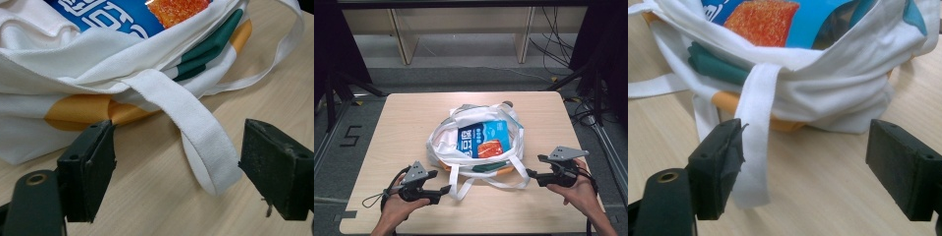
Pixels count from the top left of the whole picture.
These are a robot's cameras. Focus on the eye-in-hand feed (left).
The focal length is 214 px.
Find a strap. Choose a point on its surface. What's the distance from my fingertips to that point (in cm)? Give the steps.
Where the fingertips would meet: pixel (180, 132), depth ≈ 11.4 cm
Strap: pixel (198, 135), depth ≈ 12.6 cm
Ahead = object depth - fingertip depth = 12.6 - 11.4 = 1.2 cm
Right of the fingertips ≈ 1.2 cm
Down from the fingertips ≈ 0.3 cm
Total distance = sqrt(ahead^2 + right^2 + down^2) = sqrt(1.2^2 + 1.2^2 + 0.3^2) = 1.7 cm
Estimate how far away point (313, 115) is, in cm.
25.5
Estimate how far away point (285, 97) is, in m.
0.268
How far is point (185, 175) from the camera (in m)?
0.189
